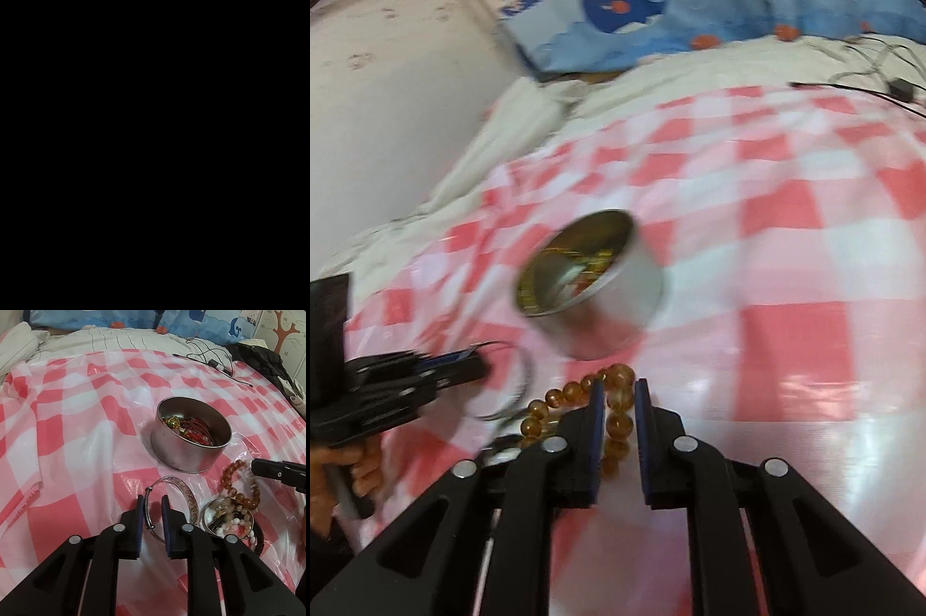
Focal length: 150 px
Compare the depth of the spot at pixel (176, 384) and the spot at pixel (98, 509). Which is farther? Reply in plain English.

Checking the spot at pixel (176, 384) against the spot at pixel (98, 509), the farther from the camera turns out to be the spot at pixel (176, 384).

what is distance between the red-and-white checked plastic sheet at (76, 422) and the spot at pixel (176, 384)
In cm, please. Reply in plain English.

The distance of the red-and-white checked plastic sheet at (76, 422) from the spot at pixel (176, 384) is about 22.9 centimetres.

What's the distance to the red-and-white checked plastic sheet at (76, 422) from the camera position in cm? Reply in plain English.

The red-and-white checked plastic sheet at (76, 422) appears at a camera distance of 14.7 centimetres.

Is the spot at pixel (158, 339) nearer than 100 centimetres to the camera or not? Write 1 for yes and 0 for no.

1

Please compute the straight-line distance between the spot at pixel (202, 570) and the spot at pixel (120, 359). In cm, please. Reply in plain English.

From the spot at pixel (202, 570) to the spot at pixel (120, 359) it is 42.8 centimetres.

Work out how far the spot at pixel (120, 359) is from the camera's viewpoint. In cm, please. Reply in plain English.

The spot at pixel (120, 359) has a depth from the camera of 30.8 centimetres.

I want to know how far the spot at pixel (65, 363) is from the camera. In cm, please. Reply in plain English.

The picture puts the spot at pixel (65, 363) at a depth of 25.5 centimetres.

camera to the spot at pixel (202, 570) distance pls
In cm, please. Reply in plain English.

The distance from the camera to the spot at pixel (202, 570) is 5.1 centimetres.

